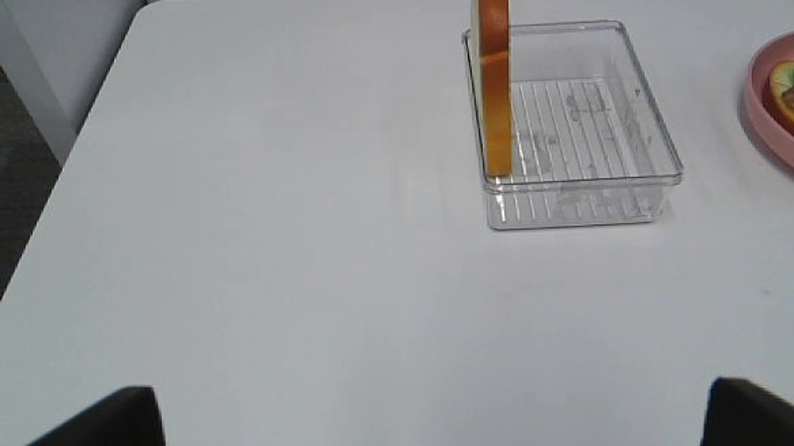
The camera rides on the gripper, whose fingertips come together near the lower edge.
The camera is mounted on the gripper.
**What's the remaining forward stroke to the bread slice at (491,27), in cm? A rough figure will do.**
approximately 36 centimetres

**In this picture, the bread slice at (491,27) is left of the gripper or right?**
right

